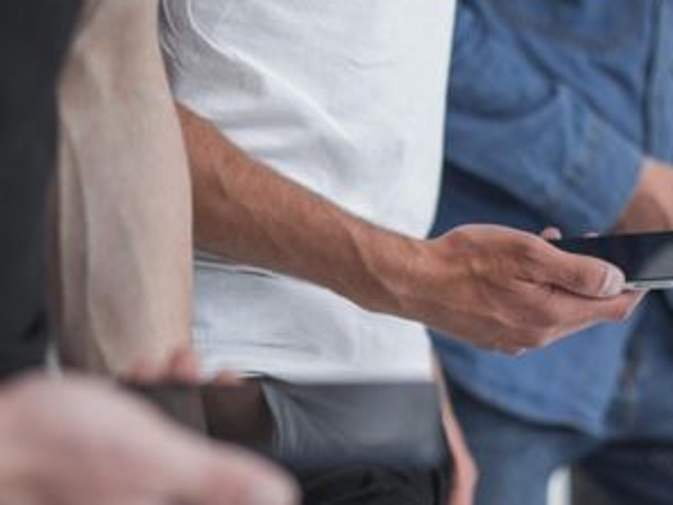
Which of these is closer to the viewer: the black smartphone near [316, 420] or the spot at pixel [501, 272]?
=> black smartphone near [316, 420]
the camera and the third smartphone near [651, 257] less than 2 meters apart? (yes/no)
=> yes
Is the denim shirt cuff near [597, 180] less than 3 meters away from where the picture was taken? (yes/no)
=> yes
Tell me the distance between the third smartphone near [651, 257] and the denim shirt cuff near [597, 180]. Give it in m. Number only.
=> 0.34
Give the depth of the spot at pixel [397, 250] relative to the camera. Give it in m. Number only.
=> 1.24
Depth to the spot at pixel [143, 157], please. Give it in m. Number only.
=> 1.10
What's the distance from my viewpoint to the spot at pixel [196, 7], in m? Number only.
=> 1.22
